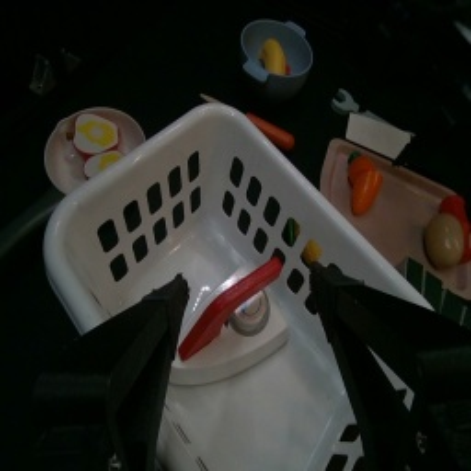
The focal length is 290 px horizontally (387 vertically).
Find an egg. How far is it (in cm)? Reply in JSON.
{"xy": [92, 140], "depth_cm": 36.2}
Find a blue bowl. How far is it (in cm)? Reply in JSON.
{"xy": [297, 52], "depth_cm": 49.3}
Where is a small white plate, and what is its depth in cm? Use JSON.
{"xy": [225, 346], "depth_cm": 27.0}
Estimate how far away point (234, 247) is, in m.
0.348
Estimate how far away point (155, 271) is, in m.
0.320
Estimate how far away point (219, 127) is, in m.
0.289
